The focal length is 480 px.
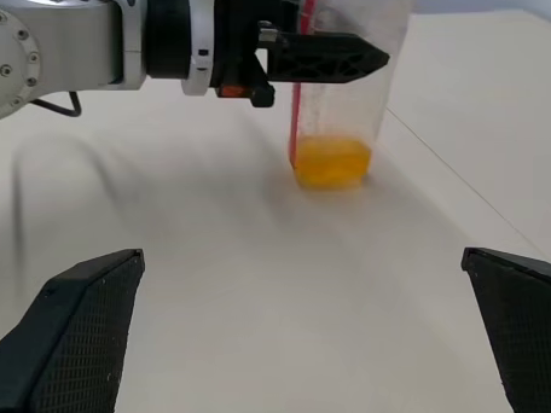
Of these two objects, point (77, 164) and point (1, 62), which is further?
point (77, 164)

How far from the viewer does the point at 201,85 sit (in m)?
0.26

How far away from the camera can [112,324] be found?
0.08m

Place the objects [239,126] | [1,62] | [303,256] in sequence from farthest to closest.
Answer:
[239,126]
[303,256]
[1,62]

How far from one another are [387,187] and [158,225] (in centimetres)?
16.5

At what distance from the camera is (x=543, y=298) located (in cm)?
7.8

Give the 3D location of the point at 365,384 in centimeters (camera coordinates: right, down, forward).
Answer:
(4.2, 8.4, 22.2)

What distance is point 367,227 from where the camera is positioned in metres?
0.31

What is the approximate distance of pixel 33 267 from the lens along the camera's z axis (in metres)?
0.26

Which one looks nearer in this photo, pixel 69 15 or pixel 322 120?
pixel 69 15

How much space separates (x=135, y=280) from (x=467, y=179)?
0.32 m

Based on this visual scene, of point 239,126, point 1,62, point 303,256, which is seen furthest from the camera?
point 239,126

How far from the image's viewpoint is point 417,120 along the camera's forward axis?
43.6 centimetres

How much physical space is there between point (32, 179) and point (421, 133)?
31.1cm

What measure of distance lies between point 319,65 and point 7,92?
0.16 m

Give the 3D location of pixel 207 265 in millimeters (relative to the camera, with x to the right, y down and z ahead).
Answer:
(-40, 34, 271)

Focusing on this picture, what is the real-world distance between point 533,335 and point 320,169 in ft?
0.89

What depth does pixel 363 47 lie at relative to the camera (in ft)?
0.87

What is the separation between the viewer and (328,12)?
0.842 ft

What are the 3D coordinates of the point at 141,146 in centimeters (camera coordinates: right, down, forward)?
(-10.2, -4.5, 35.9)

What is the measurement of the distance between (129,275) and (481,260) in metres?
0.07

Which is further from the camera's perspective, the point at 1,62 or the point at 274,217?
the point at 274,217

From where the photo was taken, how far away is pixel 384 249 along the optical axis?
297 mm
